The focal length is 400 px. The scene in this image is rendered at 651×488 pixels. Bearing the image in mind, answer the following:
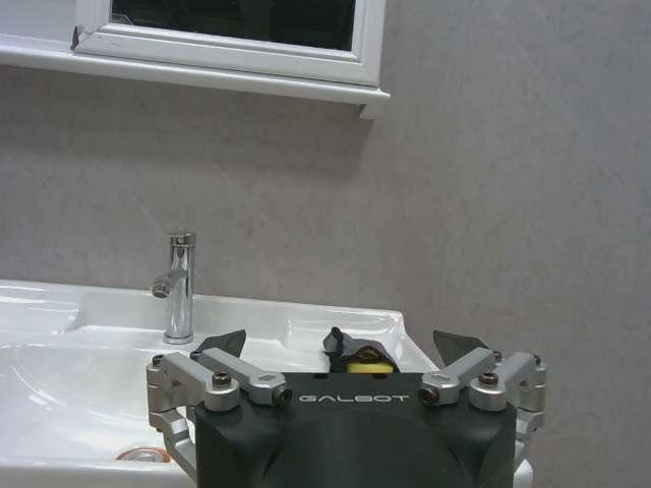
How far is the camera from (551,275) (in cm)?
78.8

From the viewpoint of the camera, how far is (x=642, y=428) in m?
0.822

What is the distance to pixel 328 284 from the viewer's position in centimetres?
77.0

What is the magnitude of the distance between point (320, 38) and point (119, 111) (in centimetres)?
38.8

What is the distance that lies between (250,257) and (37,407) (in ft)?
1.322

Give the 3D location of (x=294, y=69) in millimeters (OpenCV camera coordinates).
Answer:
(-41, -283, 626)

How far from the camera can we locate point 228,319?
737mm

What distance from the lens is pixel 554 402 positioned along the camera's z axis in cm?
81.4

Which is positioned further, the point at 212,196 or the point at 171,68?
the point at 212,196

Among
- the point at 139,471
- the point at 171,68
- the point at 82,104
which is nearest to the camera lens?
the point at 139,471

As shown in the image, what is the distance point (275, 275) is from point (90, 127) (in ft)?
1.427

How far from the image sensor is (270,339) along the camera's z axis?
736mm

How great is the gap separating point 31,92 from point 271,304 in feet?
1.912

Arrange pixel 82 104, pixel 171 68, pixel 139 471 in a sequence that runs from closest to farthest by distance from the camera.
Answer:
pixel 139 471 → pixel 171 68 → pixel 82 104

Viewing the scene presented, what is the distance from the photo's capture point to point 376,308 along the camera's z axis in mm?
783

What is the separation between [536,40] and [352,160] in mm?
421

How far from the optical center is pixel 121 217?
736mm

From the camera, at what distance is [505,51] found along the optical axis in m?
0.746

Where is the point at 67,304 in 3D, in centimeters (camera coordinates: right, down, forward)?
(-45.3, 10.2, 70.5)

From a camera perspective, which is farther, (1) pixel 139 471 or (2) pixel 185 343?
(2) pixel 185 343

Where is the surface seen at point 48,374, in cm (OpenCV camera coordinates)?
(-42.3, 19.8, 61.0)

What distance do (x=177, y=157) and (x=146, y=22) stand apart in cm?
22.2

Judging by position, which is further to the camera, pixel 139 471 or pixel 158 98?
pixel 158 98
